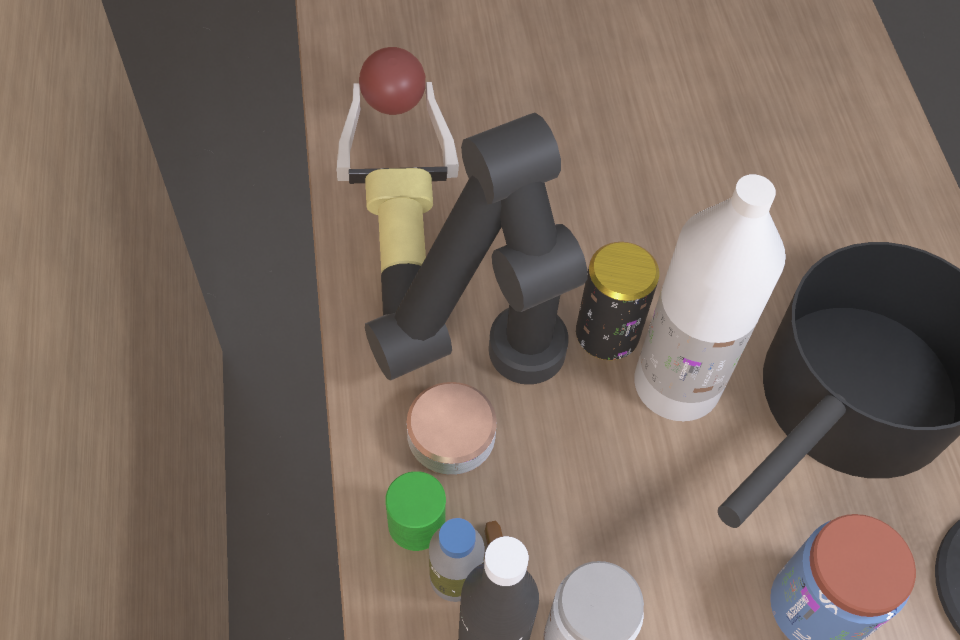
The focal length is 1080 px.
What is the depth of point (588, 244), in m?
1.172
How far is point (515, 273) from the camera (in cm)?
93.2
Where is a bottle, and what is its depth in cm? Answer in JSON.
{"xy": [710, 302], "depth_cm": 88.5}
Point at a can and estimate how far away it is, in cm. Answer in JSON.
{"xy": [451, 428], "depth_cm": 101.5}
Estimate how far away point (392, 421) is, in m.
1.056
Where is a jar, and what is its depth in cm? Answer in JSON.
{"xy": [596, 605], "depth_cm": 84.5}
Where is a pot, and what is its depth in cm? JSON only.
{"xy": [869, 357], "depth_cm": 110.7}
